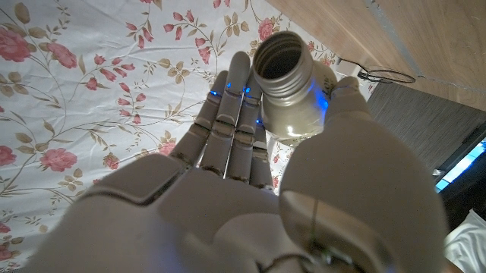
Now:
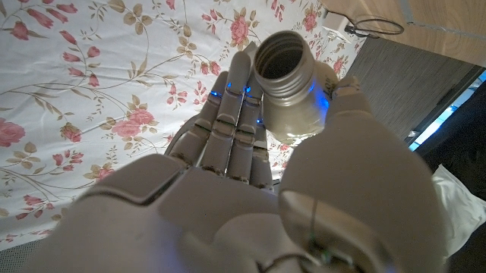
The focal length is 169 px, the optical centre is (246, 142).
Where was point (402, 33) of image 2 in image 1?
[414, 82]
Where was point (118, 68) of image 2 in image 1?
[158, 109]
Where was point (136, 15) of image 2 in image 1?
[177, 69]
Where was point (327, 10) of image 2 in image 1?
[340, 59]
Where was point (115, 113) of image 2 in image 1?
[149, 145]
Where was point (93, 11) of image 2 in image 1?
[146, 68]
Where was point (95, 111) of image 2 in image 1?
[133, 143]
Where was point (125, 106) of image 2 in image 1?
[158, 140]
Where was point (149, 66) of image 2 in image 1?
[182, 107]
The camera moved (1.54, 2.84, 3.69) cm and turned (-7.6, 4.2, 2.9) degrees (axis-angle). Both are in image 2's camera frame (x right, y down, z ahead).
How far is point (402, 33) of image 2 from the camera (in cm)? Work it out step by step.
Match in image 1: (414, 82)
Lens distortion: small, but non-square pixels can throw off triangulation
Estimated depth ≈ 50.2 cm
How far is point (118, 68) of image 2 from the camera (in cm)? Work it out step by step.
Match in image 1: (158, 109)
Lens distortion: small, but non-square pixels can throw off triangulation
Estimated depth ≈ 37.8 cm
